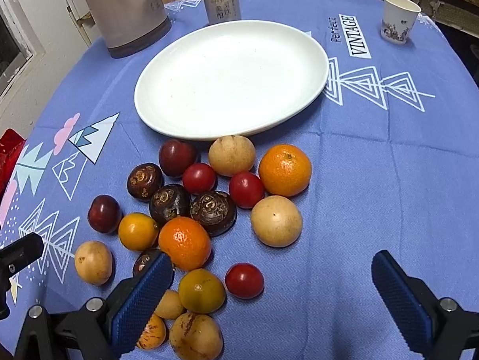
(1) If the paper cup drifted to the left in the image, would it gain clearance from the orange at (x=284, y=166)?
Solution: No
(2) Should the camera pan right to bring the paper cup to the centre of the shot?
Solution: Yes
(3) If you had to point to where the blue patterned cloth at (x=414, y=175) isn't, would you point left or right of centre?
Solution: Left
